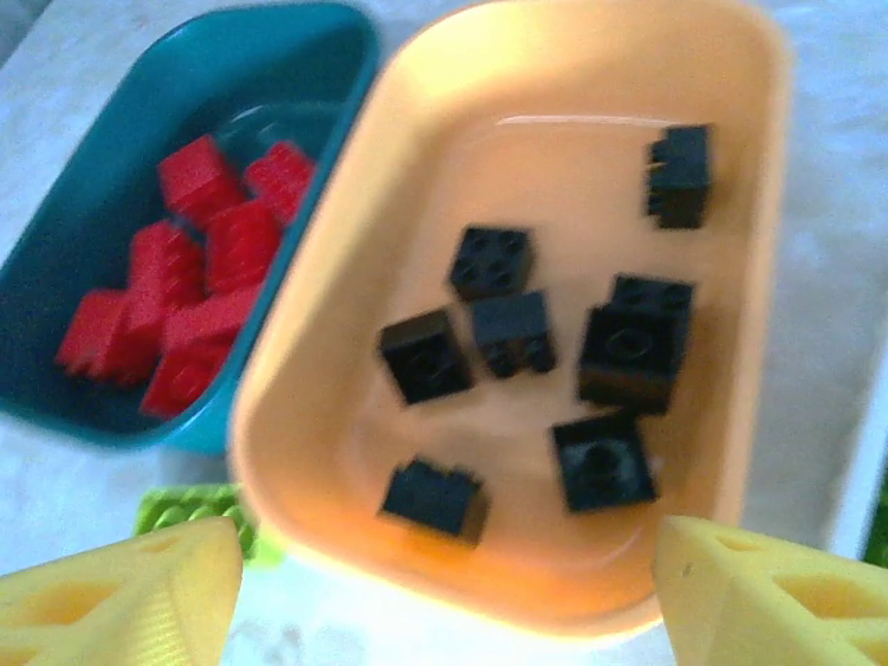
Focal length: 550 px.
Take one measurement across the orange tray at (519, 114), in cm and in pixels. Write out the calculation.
Physical size ≈ 16.2 cm
Edges: (299, 259), (764, 339)
Size in the image = sqrt((764 - 299)^2 + (339 - 259)^2) = 472 px
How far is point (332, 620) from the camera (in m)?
0.22
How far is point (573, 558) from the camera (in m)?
0.20
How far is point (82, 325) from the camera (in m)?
0.28
